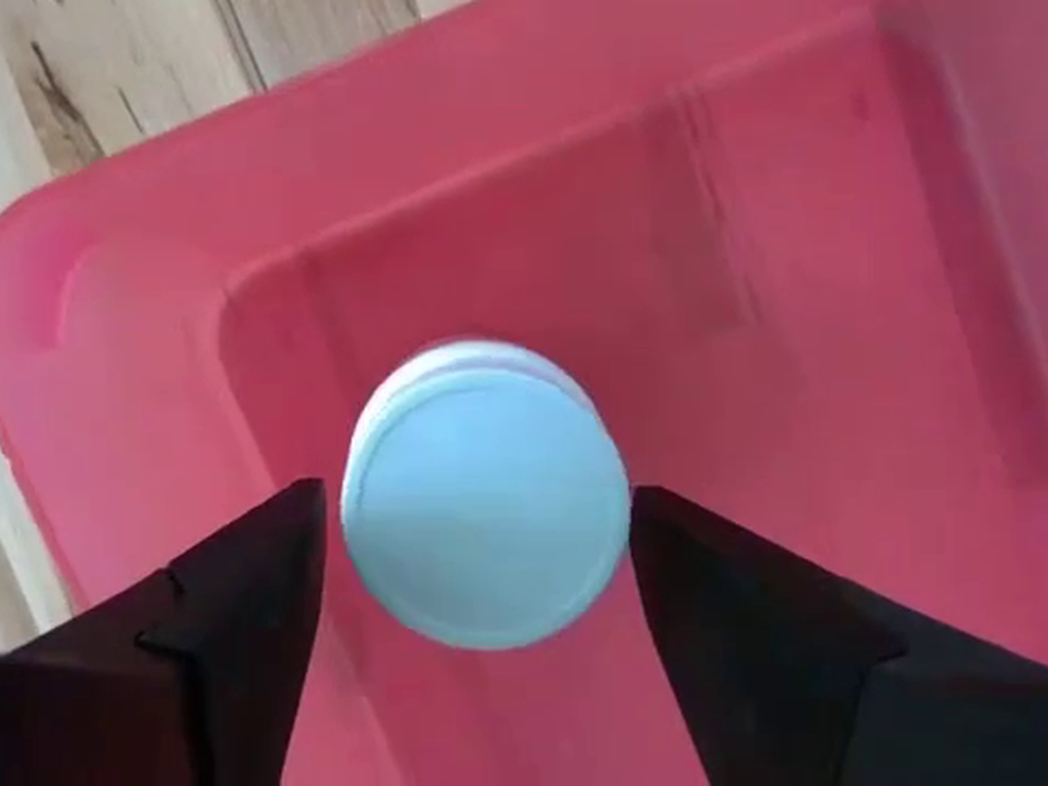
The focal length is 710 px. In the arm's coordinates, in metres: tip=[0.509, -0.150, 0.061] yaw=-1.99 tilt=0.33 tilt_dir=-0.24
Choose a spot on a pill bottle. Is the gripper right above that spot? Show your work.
Pill bottle: pixel (485, 525)
Where the gripper would land: (491, 522)
Offset right in the picture ≈ -0.001 m
Offset up in the picture ≈ 0.005 m
Picture right, in the arm's axes = (cos(yaw), sin(yaw)) = (cos(-1.99), sin(-1.99)) = (-0.407, -0.913)
Picture up, in the arm's axes = (-sin(yaw), cos(yaw)) = (0.913, -0.407)
Move = offset right × picture right + offset up × picture up = -0.001 × (-0.407, -0.913) + 0.005 × (0.913, -0.407) = (0.005, -0.001) m
Target = tip + move = (0.509, -0.150) + (0.005, -0.001) = (0.514, -0.151) m
Distance to move = √(0.005² + (-0.001)²) = 0.005 m
Lined up (within 0.02 m)? 0.005 < 0.02, so yes
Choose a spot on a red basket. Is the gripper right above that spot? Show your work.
Red basket: pixel (116, 415)
Where the gripper would land: (491, 522)
Offset right in the picture ≈ -0.066 m
Offset up in the picture ≈ 0.017 m
Picture right, in the arm's axes = (cos(yaw), sin(yaw)) = (cos(-1.99), sin(-1.99)) = (-0.407, -0.913)
Picture up, in the arm's axes = (-sin(yaw), cos(yaw)) = (0.913, -0.407)
Move = offset right × picture right + offset up × picture up = -0.066 × (-0.407, -0.913) + 0.017 × (0.913, -0.407) = (0.042, 0.053) m
Target = tip + move = (0.509, -0.150) + (0.042, 0.053) = (0.551, -0.097) m
Distance to move = √(0.042² + 0.053²) = 0.068 m
Lined up (within 0.02 m)? 0.068 ≥ 0.02, so no
